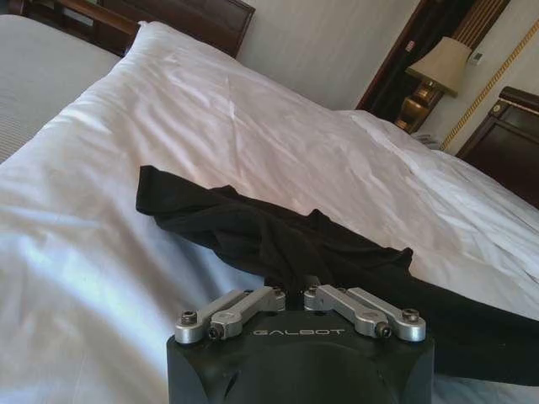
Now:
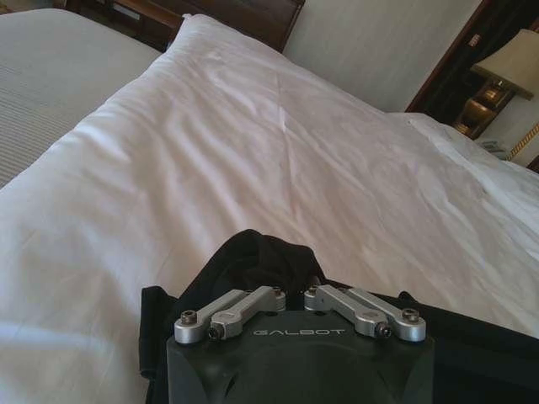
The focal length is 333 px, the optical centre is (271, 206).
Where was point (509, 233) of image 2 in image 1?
[423, 200]
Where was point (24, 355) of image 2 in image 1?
[64, 229]
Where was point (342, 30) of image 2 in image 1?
[292, 37]
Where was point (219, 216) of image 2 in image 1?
[181, 171]
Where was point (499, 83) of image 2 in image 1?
[430, 84]
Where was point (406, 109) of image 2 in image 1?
[354, 108]
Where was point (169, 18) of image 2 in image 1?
[125, 24]
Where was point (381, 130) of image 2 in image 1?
[321, 122]
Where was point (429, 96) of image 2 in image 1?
[375, 96]
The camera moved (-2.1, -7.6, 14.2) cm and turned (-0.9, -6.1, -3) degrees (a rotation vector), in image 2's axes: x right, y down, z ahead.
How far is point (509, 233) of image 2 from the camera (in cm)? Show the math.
In image 1: (423, 200)
Lens distortion: small
Without the rotation = (423, 200) rotated by (0.9, 6.1, 3) degrees = (468, 204)
Shift in x = 468 - 509 = -41 px
Pixels from centre = 468 - 271 = 197 px
Depth = (focal length × move right - pixels from centre × move ahead) / shift = (333 × (-2.1) - 197 × 14.2) / (-41) = (-699.3 - 2797.4) / (-41) = -3496.7 / (-41) = 85.3 cm
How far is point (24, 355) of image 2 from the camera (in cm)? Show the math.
In image 1: (64, 229)
Lens distortion: small
Without the rotation = (64, 229) rotated by (0.9, 6.1, 3) degrees = (110, 213)
Shift in y = 213 - 355 = -142 px
Pixels from centre = 213 - 206 = 7 px
Depth = (focal length × move down - pixels from centre × move ahead) / shift = (333 × (-7.6) - 7 × 14.2) / (-142) = (-2530.8 - 99.4) / (-142) = -2630.2 / (-142) = 18.5 cm
